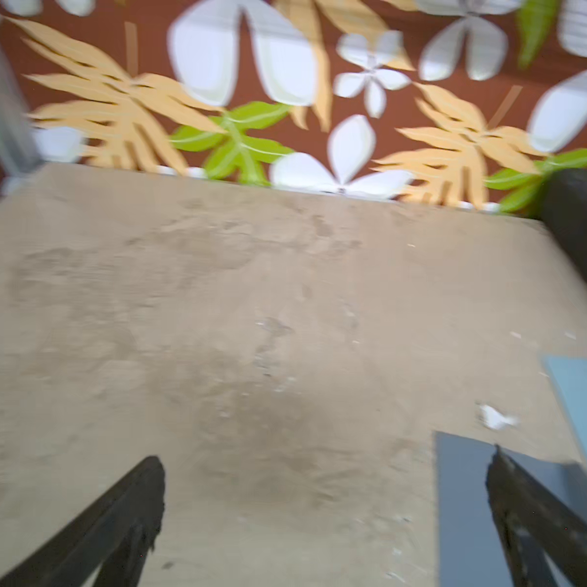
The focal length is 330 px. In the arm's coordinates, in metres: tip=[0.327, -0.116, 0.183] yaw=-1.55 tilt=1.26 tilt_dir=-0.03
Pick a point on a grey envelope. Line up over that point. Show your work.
Grey envelope: at (458, 508)
Spot straight below the gripper: (290, 569)
Gap right in the image ≈ 0.126 m
Gap up in the image ≈ 0.035 m
Image right, in the arm's axes = (cos(yaw), sin(yaw)) = (cos(-1.55), sin(-1.55)) = (0.021, -1.000)
Image up, in the arm's axes = (-sin(yaw), cos(yaw)) = (1.000, 0.021)
Move = gap right × image right + gap up × image up = 0.126 × (0.021, -1.000) + 0.035 × (1.000, 0.021) = (0.038, -0.125) m
New position = tip + move = (0.327, -0.116) + (0.038, -0.125) = (0.365, -0.241) m
Length of the move = √(0.038² + (-0.125)²) = 0.131 m
Lined up to begin with (within 0.02 m)? 0.131 ≥ 0.02, so no
